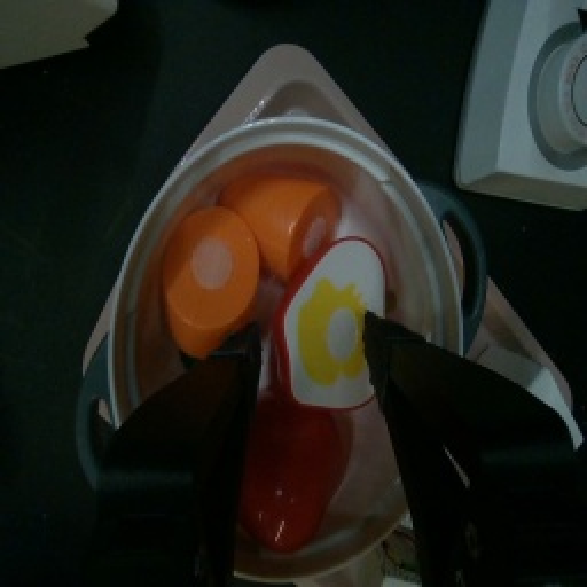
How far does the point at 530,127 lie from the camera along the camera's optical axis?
159 millimetres

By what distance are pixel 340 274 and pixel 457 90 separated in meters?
0.104

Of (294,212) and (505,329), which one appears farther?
(505,329)

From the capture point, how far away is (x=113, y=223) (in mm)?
162

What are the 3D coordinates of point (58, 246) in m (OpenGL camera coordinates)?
(-0.106, 0.015, -0.159)

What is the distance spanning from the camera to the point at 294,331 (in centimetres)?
13.6

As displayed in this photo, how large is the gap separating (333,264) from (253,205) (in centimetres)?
3.4

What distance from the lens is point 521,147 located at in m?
0.159

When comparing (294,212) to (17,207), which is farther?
(17,207)

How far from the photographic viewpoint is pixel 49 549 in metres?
0.170

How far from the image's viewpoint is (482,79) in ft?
0.551

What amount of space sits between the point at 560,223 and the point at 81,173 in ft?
0.801

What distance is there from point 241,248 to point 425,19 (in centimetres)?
12.8

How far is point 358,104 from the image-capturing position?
0.172 m

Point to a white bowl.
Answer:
[450,294]

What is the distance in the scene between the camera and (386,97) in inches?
6.83

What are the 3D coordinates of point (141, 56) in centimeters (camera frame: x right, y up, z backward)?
(-6.8, 7.8, -15.7)
